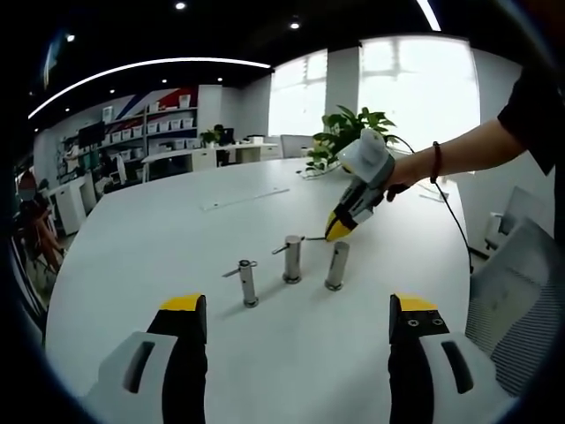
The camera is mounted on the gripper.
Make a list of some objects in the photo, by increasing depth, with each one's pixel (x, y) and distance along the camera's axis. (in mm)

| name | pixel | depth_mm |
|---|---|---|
| green potted plant | [342, 128] | 820 |
| white desk | [198, 159] | 2568 |
| green potted plant | [209, 137] | 2978 |
| white storage bin | [163, 126] | 3653 |
| white storage bin | [184, 100] | 3828 |
| white storage bin | [175, 124] | 3868 |
| white storage bin | [179, 144] | 4058 |
| white storage bin | [187, 123] | 4080 |

